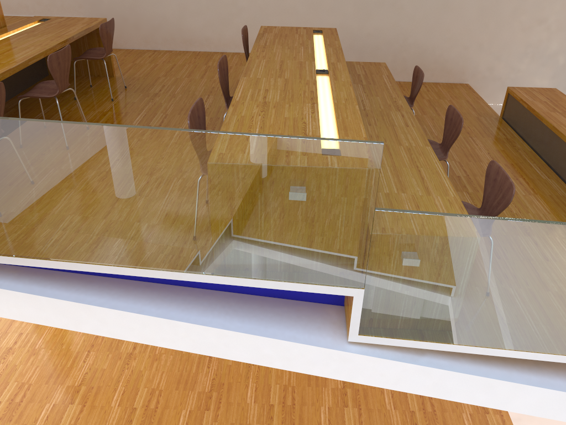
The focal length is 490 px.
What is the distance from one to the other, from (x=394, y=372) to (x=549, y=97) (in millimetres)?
3808

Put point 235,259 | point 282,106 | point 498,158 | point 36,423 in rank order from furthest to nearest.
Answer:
point 36,423
point 498,158
point 282,106
point 235,259

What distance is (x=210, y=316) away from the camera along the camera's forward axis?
105 inches

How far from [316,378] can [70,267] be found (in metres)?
3.37

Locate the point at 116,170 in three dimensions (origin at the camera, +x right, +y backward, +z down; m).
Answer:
(-0.76, -2.23, -0.19)

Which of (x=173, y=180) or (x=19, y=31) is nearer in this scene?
(x=173, y=180)

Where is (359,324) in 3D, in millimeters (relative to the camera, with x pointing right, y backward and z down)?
(396, -2536, 579)

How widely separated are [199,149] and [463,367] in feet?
5.80

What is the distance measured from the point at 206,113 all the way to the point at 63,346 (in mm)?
3331

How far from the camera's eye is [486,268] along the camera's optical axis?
2271 mm

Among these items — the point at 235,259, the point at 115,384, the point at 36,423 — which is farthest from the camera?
the point at 115,384

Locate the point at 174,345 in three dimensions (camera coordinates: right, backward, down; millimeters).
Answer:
(-596, -2703, 733)

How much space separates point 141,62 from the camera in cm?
594

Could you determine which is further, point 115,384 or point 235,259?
point 115,384

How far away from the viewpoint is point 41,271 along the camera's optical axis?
110 inches

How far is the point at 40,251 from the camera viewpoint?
8.32ft

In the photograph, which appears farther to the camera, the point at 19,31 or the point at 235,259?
the point at 19,31

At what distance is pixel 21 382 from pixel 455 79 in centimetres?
638

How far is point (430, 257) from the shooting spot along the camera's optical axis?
2.27 meters

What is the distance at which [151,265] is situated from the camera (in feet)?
8.19

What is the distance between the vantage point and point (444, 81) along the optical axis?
6.56 metres

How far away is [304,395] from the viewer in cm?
502

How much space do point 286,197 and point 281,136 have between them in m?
0.29
